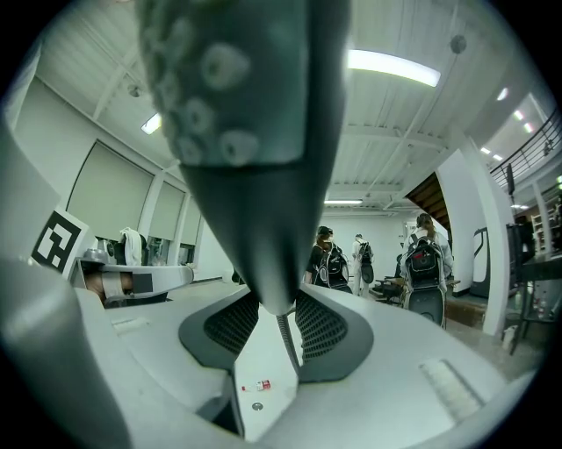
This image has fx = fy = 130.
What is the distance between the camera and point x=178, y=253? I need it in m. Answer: 3.152 m
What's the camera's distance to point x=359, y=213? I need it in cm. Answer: 388.0 cm
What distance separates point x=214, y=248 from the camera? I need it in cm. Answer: 413.8 cm
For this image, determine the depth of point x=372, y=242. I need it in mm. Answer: 3724 mm
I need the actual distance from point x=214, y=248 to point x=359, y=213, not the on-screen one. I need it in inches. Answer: 191.8 in
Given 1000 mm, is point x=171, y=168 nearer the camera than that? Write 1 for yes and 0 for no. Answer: 0
